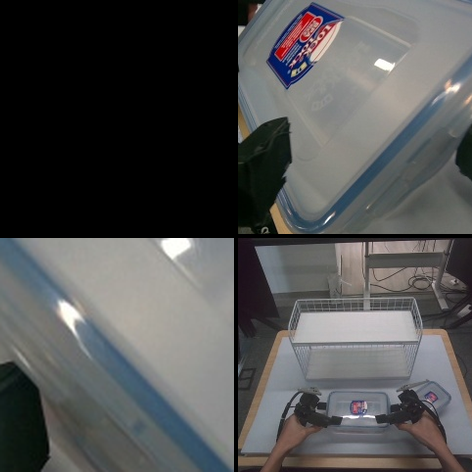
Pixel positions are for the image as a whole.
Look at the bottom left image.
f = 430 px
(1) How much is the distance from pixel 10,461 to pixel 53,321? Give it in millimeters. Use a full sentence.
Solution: The real-world distance between pixel 10,461 and pixel 53,321 is approximately 28 mm.
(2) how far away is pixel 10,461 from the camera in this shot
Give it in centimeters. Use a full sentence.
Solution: Looking through the camera, pixel 10,461 is about 8.4 cm away.
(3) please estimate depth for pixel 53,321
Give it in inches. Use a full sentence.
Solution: Seen from the camera, pixel 53,321 lies at a depth of 3.0 in.
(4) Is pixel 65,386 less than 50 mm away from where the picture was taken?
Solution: No.
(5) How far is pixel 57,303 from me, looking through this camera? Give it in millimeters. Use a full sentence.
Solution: Pixel 57,303 sits 77 mm from the camera.
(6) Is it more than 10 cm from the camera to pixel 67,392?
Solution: No.
